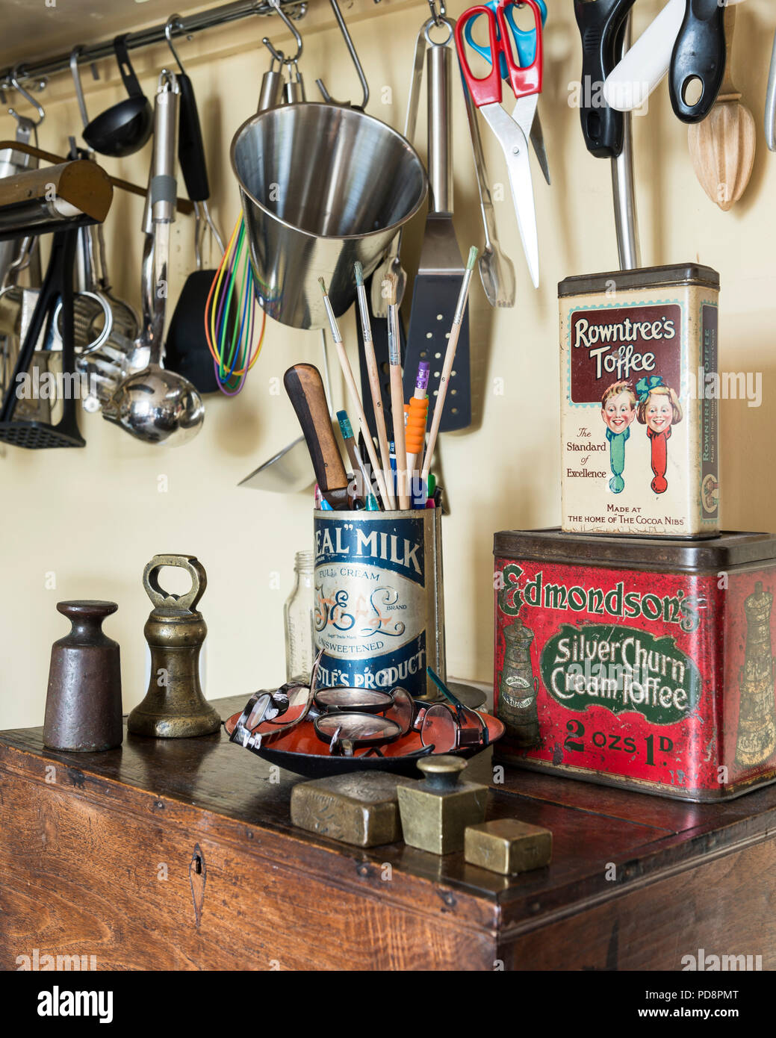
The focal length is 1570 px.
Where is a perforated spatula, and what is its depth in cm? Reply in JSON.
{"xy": [438, 258], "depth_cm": 112.8}
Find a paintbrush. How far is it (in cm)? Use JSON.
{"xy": [373, 383], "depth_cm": 99.0}
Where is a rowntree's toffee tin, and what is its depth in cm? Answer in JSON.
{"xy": [641, 403], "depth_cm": 88.9}
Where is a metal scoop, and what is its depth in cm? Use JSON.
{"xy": [156, 386], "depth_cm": 127.5}
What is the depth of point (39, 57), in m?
1.470
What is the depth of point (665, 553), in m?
0.854
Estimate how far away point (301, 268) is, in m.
1.100
